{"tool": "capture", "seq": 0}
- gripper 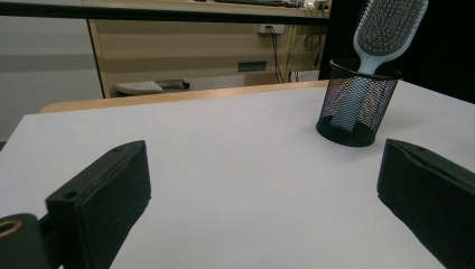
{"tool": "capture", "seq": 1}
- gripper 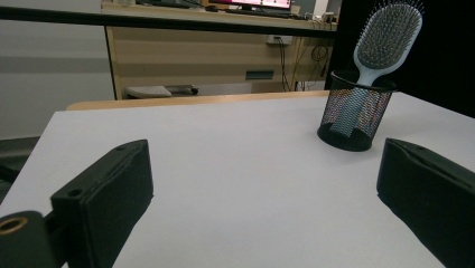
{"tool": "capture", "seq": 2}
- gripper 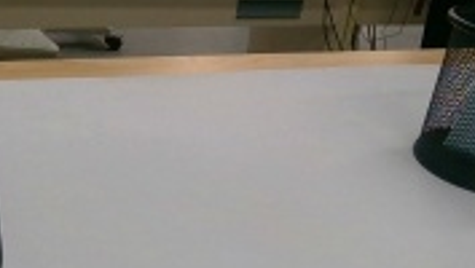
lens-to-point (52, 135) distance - 36.0 centimeters.
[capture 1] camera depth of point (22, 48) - 108.1 centimeters.
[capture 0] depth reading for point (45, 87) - 114.2 centimeters.
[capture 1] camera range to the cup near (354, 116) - 33.4 centimeters.
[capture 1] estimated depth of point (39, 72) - 113.7 centimeters.
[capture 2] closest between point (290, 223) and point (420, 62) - Point (290, 223).
